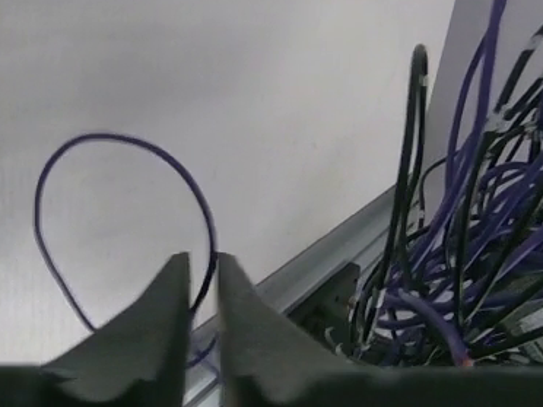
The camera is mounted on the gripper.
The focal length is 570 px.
Which is nearer to us in this shot, the spot at <520, 21> or the spot at <97, 82>?
Answer:
It looks like the spot at <97, 82> is nearer.
What depth would a depth sensor at the camera report for the spot at <38, 337>?
Answer:
Roughly 197mm.
Depth of the spot at <18, 10> from the viewer?
Answer:
Roughly 149mm.
